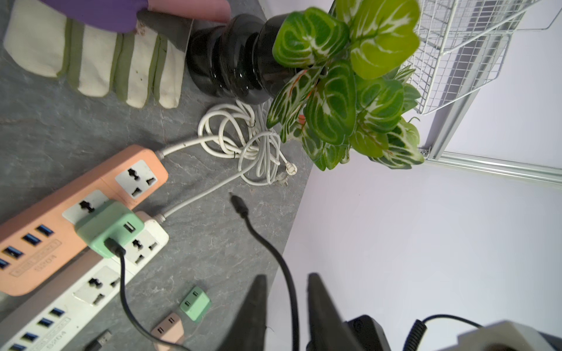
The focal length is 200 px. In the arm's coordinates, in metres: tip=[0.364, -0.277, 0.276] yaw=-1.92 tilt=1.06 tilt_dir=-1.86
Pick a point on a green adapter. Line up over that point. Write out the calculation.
Green adapter: at (103, 231)
Going straight down, the gripper lands at: (86, 180)
Gap right in the image ~ -0.014 m, after correcting for the viewing angle (in raw pixels, the point is right of the landing spot)
Gap up in the image ~ -0.031 m
Image right, in the arm's axes = (cos(yaw), sin(yaw)) = (cos(-1.92), sin(-1.92)) = (-0.342, -0.940)
Image up, in the arm's axes = (-sin(yaw), cos(yaw)) = (0.940, -0.342)
Move = gap right * image right + gap up * image up = -0.014 * (-0.342, -0.940) + (-0.031) * (0.940, -0.342) = (-0.024, 0.024) m
Target = tip + move = (0.364, -0.277) + (-0.024, 0.024) = (0.340, -0.253) m
Length of the move = sqrt((-0.024)**2 + 0.024**2) = 0.034 m
Already lined up (within 0.02 m)? 0.034 >= 0.02, so no
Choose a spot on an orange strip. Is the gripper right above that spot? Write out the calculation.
Orange strip: at (60, 200)
Going straight down, the gripper lands at: (86, 180)
Gap right in the image ~ -0.023 m
Gap up in the image ~ -0.010 m
Image right, in the arm's axes = (cos(yaw), sin(yaw)) = (cos(-1.92), sin(-1.92)) = (-0.342, -0.940)
Image up, in the arm's axes = (-sin(yaw), cos(yaw)) = (0.940, -0.342)
Move = gap right * image right + gap up * image up = -0.023 * (-0.342, -0.940) + (-0.010) * (0.940, -0.342) = (-0.002, 0.025) m
Target = tip + move = (0.364, -0.277) + (-0.002, 0.025) = (0.362, -0.252) m
Length of the move = sqrt((-0.002)**2 + 0.025**2) = 0.025 m
Lined up (within 0.02 m)? 0.025 >= 0.02, so no
